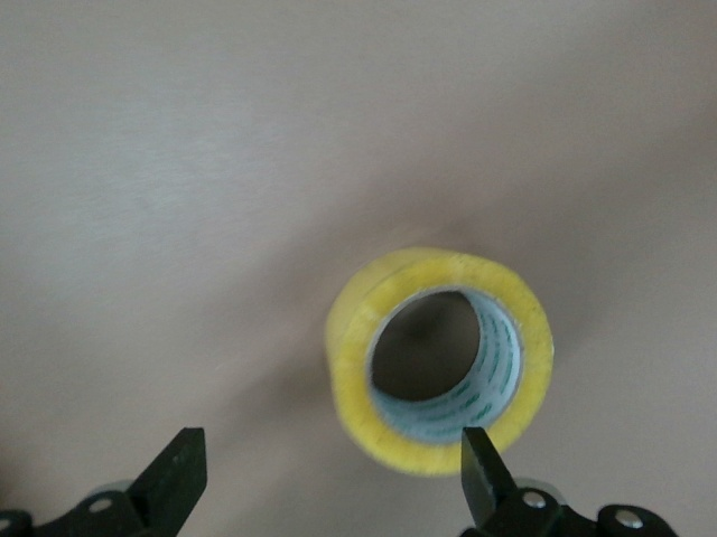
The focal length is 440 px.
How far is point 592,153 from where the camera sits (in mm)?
252

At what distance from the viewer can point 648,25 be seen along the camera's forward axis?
0.811ft

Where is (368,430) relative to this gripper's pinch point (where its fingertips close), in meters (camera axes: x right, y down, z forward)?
(0.013, 0.007, 0.028)

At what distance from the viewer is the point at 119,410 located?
0.738 ft

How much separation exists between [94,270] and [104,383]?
0.059m

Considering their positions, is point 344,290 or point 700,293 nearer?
point 344,290

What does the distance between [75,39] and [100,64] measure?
0.046ft

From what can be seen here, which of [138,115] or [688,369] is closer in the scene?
[138,115]

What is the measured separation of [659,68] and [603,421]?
217mm

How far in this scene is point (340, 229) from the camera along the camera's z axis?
233 mm

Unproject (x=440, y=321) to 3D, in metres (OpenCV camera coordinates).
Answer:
(0.045, 0.028, 0.248)

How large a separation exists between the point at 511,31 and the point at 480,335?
169mm

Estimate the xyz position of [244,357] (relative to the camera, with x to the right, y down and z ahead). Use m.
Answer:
(-0.063, 0.045, 0.233)

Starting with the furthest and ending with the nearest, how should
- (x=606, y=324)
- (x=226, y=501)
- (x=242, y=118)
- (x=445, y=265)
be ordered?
1. (x=606, y=324)
2. (x=226, y=501)
3. (x=242, y=118)
4. (x=445, y=265)

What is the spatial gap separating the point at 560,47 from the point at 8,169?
0.952ft

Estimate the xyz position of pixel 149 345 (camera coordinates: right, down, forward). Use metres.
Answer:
(-0.110, 0.037, 0.224)

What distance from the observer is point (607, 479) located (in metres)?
0.283

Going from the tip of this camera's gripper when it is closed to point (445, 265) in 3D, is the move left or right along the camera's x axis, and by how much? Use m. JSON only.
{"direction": "right", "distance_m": 0.047}

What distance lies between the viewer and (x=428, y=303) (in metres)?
0.245

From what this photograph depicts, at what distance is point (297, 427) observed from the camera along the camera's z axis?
24.3 cm

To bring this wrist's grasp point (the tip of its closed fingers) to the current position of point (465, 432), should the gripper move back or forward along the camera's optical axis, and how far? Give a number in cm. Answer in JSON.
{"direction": "back", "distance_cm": 2.0}

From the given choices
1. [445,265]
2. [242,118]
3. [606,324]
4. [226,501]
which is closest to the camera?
[445,265]

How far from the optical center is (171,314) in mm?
224

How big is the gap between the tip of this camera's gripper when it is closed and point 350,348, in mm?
38

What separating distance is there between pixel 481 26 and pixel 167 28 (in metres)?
0.160

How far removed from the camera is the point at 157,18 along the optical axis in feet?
0.672

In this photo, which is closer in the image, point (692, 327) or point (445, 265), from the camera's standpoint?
point (445, 265)
